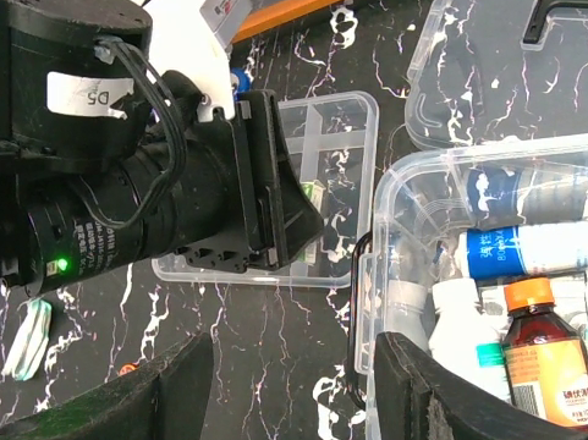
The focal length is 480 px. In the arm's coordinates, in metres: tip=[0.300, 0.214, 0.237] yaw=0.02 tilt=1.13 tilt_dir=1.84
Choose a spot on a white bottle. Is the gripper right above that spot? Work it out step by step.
White bottle: pixel (462, 344)
Where the gripper would land: (441, 363)
Gap right in the picture ≈ 0.022 m
Gap up in the picture ≈ 0.010 m
Picture right, in the arm's axes = (cos(yaw), sin(yaw)) = (cos(0.02), sin(0.02)) = (1.000, 0.020)
Picture up, in the arm's axes = (-sin(yaw), cos(yaw)) = (-0.020, 1.000)
Move = gap right · picture right + gap up · picture up = 0.022 · (1.000, 0.020) + 0.010 · (-0.020, 1.000) = (0.022, 0.010) m
New position = tip + move = (0.300, 0.214) + (0.022, 0.010) = (0.322, 0.224) m
Distance to move = √(0.022² + 0.010²) = 0.024 m
Lined up (within 0.02 m)? 0.024 ≥ 0.02, so no
